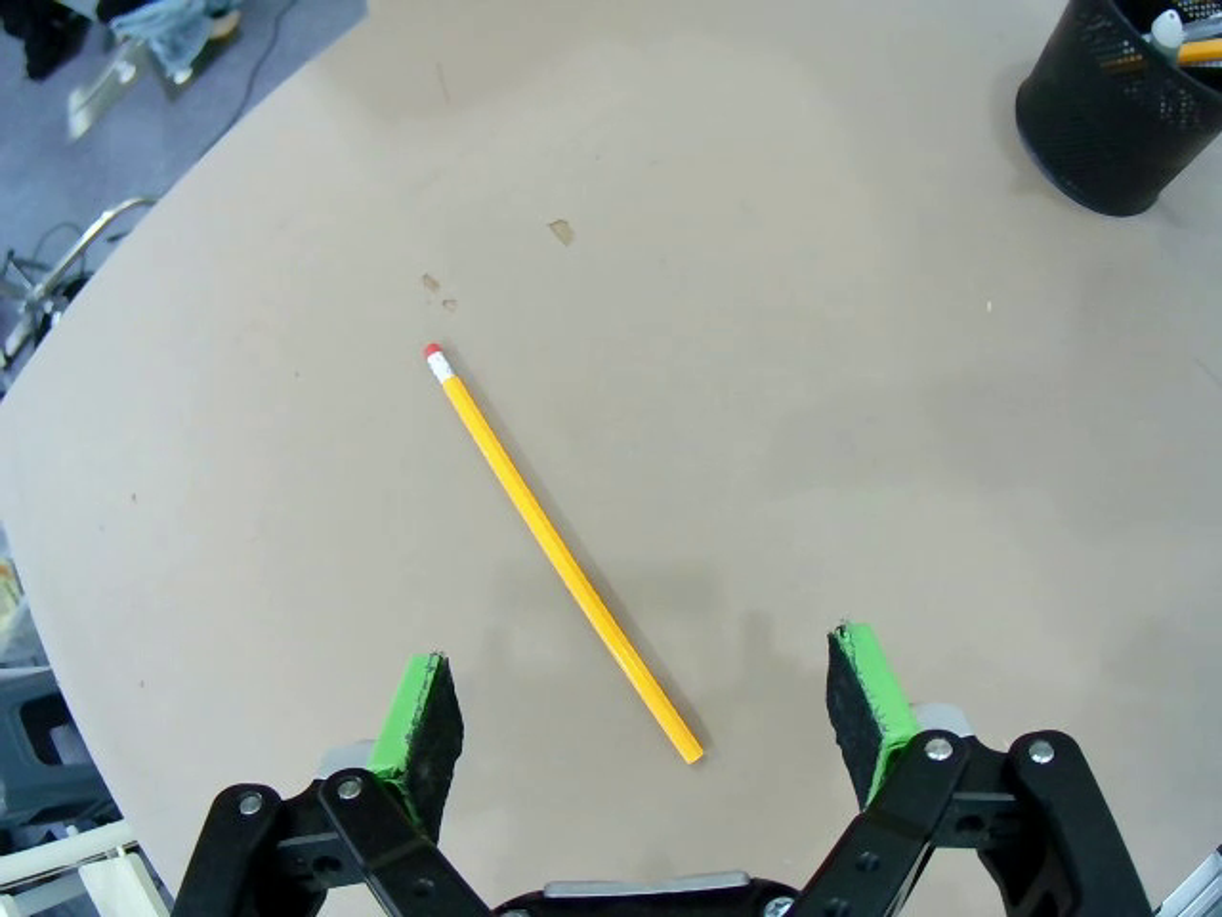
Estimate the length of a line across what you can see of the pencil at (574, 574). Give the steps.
Real size ≈ 18.5 cm
Opposite edges: (426, 349), (696, 761)
Size in pixels = sqrt((696 - 426)^2 + (761 - 349)^2) = 493 px
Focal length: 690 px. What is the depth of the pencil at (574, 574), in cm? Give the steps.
Depth = focal length * real size / size in pixels = 690 * 18.5 / 493 = 25.9 cm
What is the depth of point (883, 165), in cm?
24.6
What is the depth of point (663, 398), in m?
0.251
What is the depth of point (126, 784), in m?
0.276
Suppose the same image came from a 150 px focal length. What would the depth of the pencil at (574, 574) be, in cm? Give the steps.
Depth = focal length * real size / size in pixels = 150 * 18.5 / 493 = 5.6 cm
